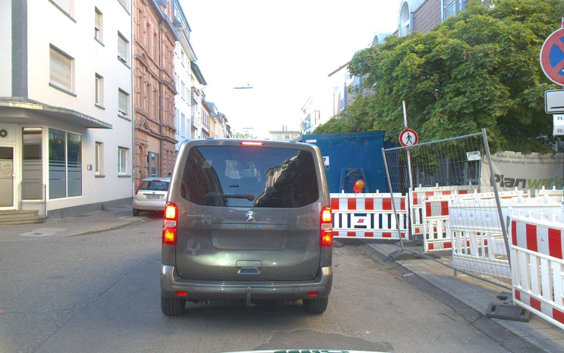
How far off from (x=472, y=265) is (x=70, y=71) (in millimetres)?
16321

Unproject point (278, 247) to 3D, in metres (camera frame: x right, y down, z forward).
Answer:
(-0.08, 0.72, 4.84)

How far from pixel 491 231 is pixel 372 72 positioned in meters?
6.82

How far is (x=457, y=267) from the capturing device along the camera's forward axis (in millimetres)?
6907

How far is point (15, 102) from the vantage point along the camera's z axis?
14000 millimetres

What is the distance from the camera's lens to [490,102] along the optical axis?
950 cm

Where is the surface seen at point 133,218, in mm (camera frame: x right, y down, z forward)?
(-5526, 1554, 17151)

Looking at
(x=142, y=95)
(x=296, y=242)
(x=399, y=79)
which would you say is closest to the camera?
(x=296, y=242)

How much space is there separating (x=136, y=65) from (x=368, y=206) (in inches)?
792

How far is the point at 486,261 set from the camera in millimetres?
6540

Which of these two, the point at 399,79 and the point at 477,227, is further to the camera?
the point at 399,79

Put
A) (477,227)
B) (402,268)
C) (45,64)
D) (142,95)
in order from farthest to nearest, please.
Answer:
(142,95), (45,64), (402,268), (477,227)

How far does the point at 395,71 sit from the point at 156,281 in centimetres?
710

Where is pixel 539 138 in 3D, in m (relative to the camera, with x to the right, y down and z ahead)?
(6.17, -0.82, 11.56)

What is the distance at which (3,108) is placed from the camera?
13927 mm

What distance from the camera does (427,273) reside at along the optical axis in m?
7.42

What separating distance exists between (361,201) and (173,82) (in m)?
29.9

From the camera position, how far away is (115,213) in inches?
783

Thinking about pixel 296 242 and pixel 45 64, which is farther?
pixel 45 64

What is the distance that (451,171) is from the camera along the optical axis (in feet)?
88.8

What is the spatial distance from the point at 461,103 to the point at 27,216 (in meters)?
13.2

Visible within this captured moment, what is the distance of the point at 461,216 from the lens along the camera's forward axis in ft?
23.2

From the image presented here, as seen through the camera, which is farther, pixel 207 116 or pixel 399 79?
pixel 207 116
